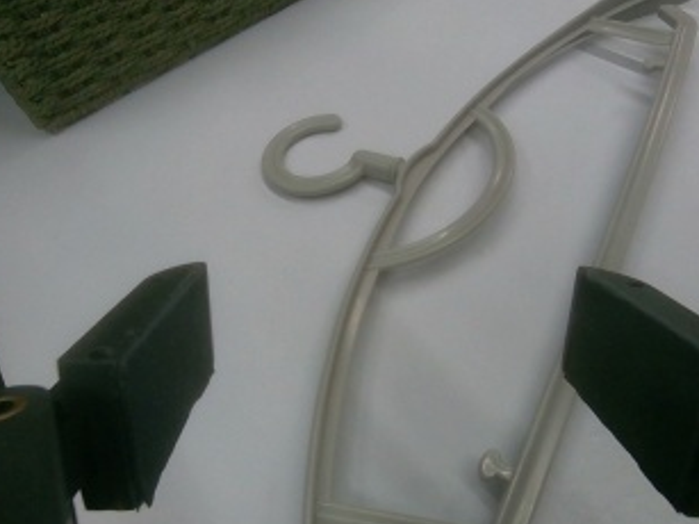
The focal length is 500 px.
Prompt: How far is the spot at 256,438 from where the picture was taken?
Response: 18.7 cm

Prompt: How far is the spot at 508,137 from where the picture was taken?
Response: 25.2 cm

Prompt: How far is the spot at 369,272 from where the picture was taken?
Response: 21.7 cm

